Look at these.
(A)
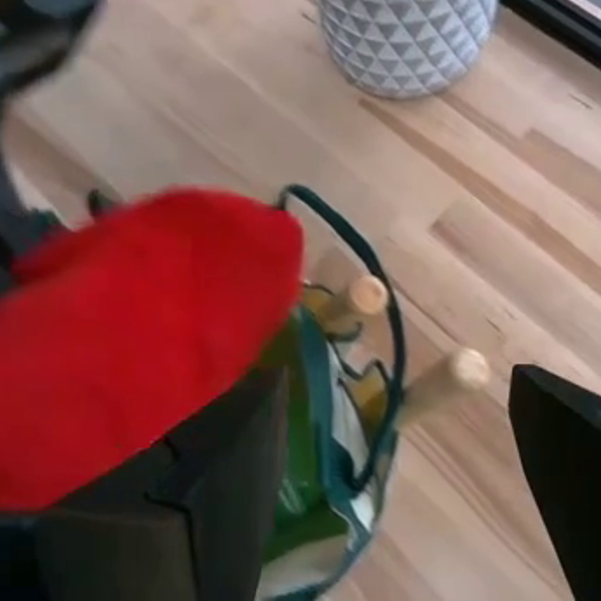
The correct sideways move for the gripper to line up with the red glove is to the left.
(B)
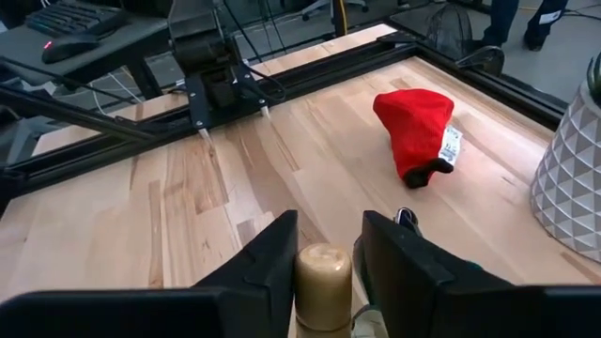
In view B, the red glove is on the right.
